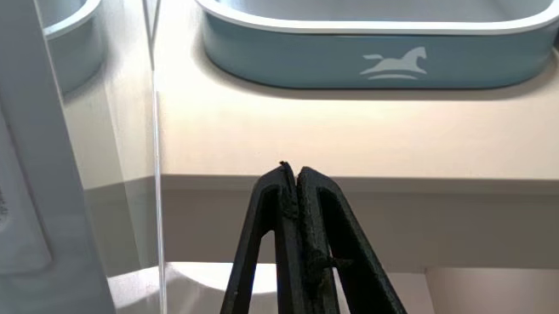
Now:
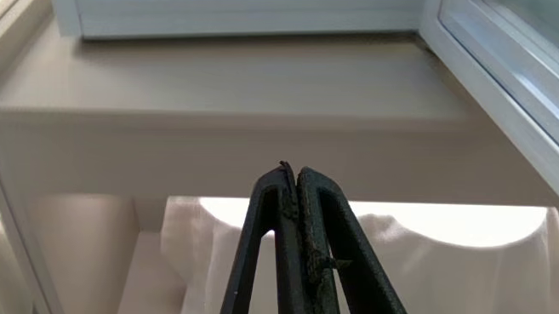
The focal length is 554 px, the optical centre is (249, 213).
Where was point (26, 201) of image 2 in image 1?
out of view
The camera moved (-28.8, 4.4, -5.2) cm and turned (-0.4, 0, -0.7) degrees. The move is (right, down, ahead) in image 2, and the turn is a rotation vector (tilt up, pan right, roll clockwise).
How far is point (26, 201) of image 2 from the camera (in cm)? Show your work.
Same point in image 1: out of view, so can't triangulate
Depth ≈ 55.8 cm
